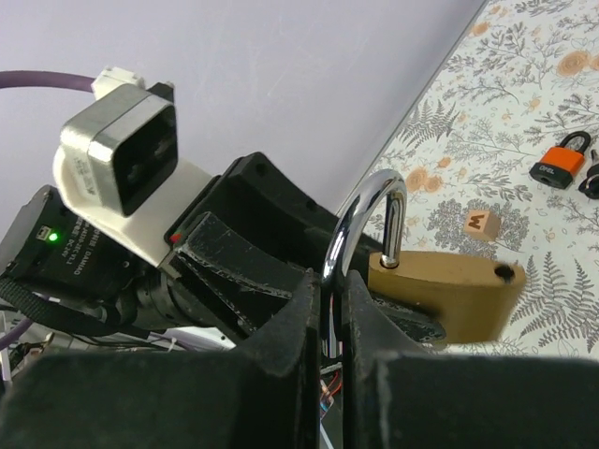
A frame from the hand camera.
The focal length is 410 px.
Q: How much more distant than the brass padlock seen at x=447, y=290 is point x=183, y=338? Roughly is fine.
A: Close to 689 mm.
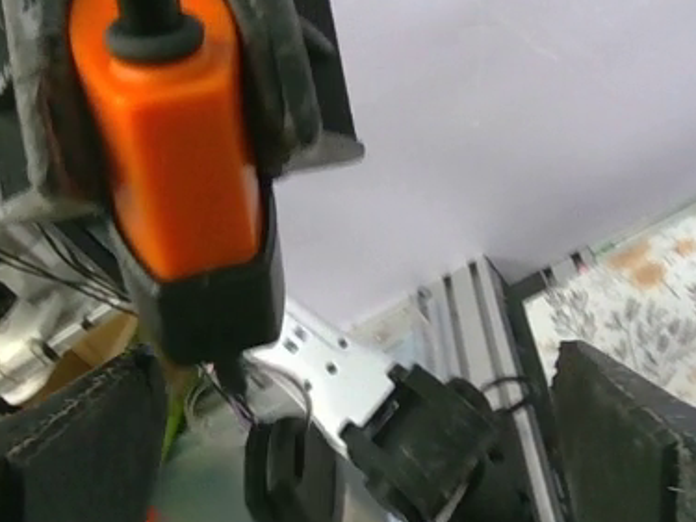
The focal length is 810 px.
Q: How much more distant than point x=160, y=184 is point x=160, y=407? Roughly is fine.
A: Close to 43 mm.
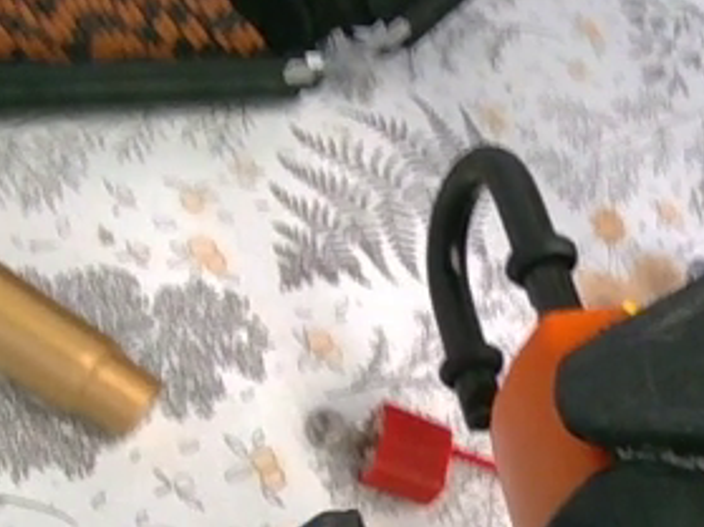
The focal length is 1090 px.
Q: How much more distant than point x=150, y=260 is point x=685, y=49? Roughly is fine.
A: Close to 216 mm.
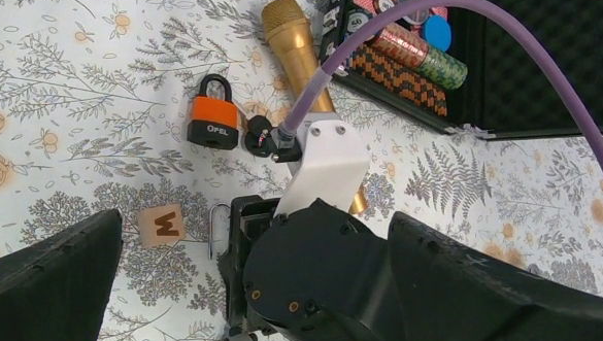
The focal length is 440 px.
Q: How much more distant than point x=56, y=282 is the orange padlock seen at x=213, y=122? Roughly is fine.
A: Close to 301 mm.
